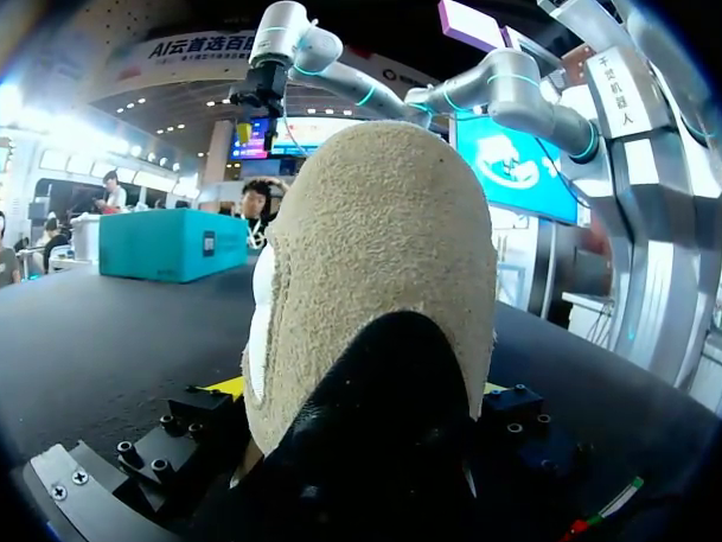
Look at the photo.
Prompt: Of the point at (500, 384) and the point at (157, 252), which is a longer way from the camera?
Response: The point at (157, 252).

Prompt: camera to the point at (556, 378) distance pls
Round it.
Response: 16 centimeters.

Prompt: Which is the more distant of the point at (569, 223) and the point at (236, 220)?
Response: The point at (569, 223).

